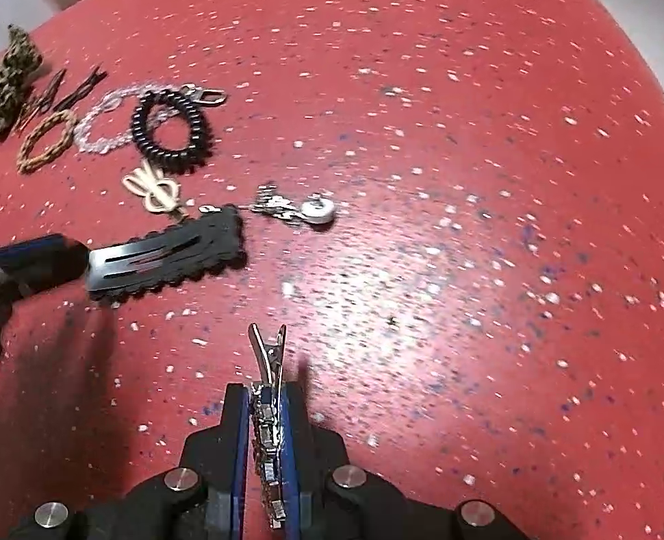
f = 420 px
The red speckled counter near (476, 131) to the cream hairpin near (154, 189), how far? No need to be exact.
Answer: 157 millimetres
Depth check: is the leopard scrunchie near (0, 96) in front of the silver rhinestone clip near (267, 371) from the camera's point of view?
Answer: no
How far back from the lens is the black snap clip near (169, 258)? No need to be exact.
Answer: 176 millimetres
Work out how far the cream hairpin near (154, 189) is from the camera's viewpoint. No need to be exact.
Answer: 194 millimetres
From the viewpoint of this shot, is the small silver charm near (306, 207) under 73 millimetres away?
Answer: no
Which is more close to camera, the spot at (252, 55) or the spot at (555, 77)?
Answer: the spot at (555, 77)
